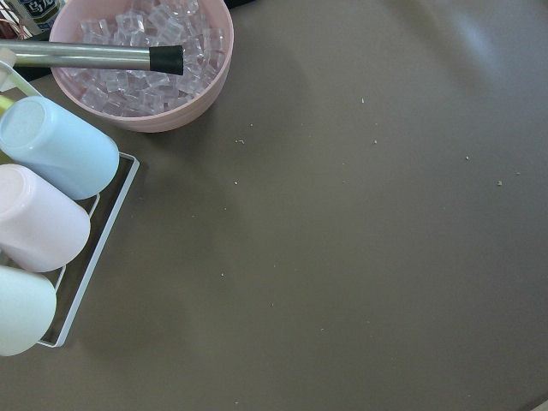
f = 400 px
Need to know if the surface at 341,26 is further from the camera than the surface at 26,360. Yep.
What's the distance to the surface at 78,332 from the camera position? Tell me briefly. Approximately 43.6 cm.
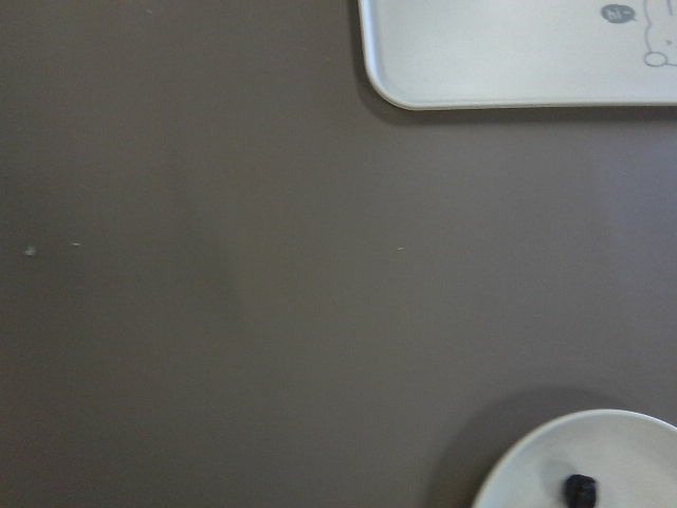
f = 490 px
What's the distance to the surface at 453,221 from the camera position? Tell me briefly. Approximately 33.3 cm.
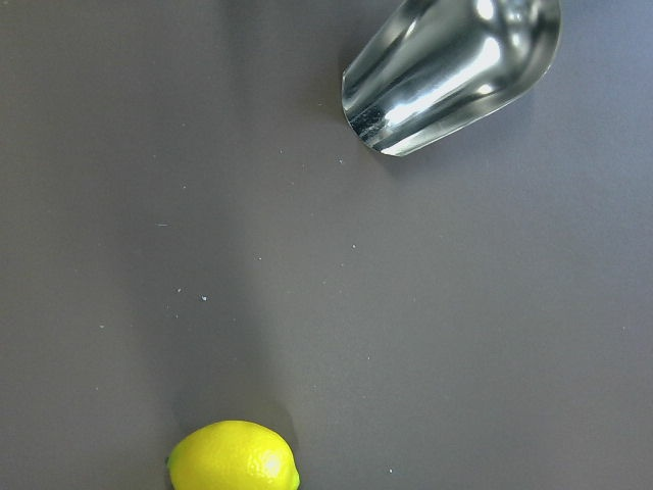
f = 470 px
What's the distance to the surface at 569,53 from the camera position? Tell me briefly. Approximately 33.3 cm.
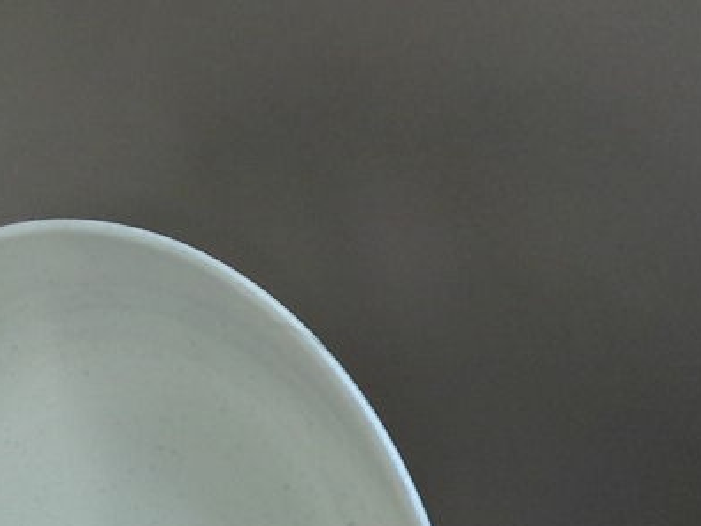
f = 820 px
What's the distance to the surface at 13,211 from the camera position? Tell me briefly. Approximately 27.1 cm.
